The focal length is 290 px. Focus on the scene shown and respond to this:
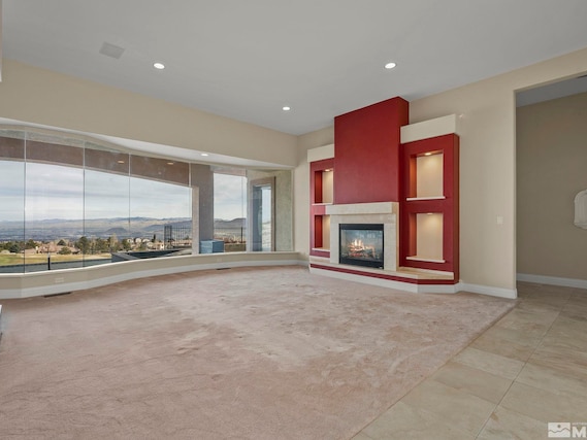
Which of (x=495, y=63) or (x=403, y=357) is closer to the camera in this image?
(x=403, y=357)

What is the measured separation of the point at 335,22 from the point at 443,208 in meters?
3.73

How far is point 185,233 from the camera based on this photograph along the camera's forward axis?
771 cm

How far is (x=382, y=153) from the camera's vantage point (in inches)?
247

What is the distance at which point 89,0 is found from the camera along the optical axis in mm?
3234

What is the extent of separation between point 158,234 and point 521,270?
8.39 meters

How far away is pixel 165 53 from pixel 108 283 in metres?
4.41

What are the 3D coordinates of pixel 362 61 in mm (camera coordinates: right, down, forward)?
(1072, -2487, 4640)

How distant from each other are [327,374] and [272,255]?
20.4ft

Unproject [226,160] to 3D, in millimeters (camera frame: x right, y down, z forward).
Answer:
(-1808, -1600, 7761)

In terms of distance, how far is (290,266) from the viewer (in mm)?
8410

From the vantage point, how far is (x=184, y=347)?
2.92 m

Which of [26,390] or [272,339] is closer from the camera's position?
[26,390]

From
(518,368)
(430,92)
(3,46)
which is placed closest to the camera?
(518,368)

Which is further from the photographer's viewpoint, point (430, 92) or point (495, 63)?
point (430, 92)

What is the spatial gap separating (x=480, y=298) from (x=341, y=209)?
122 inches

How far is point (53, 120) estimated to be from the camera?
479 centimetres

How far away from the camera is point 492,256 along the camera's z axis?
17.5ft

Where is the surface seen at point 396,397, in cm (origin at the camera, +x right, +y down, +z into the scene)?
(76, 131, 220)

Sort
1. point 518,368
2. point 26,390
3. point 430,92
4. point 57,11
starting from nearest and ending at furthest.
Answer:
point 26,390 → point 518,368 → point 57,11 → point 430,92

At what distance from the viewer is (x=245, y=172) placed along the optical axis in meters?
8.74

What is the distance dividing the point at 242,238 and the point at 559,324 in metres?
6.91

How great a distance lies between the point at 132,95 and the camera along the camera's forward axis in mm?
5660
